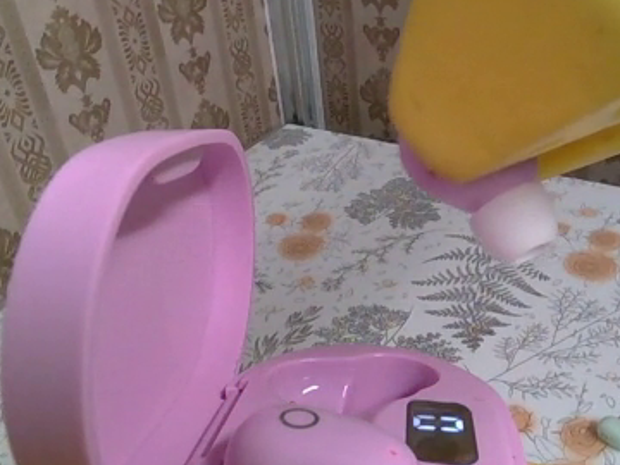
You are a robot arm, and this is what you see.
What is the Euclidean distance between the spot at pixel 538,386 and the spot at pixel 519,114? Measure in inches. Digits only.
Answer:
15.0
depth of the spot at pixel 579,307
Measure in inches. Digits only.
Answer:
18.8
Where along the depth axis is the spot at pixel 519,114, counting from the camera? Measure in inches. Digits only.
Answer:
2.9
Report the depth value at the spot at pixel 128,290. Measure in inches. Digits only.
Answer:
3.1
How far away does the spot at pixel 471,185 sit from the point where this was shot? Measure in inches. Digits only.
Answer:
3.5
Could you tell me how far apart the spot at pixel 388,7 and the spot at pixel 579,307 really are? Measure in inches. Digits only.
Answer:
16.3
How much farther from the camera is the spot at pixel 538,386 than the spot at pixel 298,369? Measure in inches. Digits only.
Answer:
12.5
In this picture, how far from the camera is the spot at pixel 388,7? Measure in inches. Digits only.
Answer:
29.2
